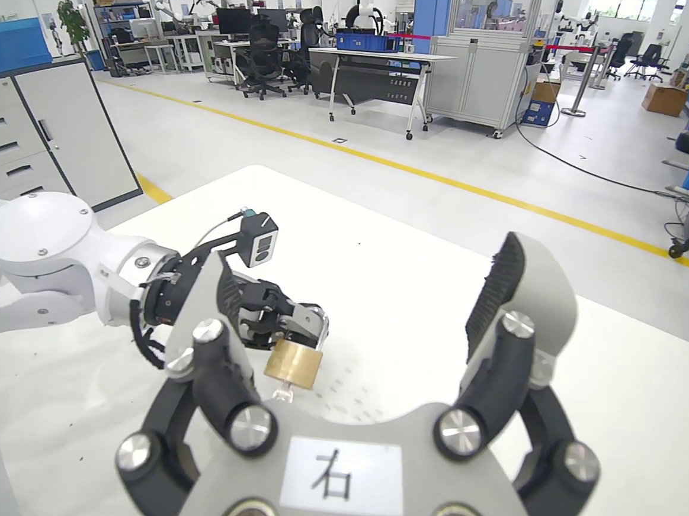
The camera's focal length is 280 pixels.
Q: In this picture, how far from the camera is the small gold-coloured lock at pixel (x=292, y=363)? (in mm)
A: 238 mm
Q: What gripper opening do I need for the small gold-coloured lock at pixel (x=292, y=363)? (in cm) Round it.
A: 4 cm
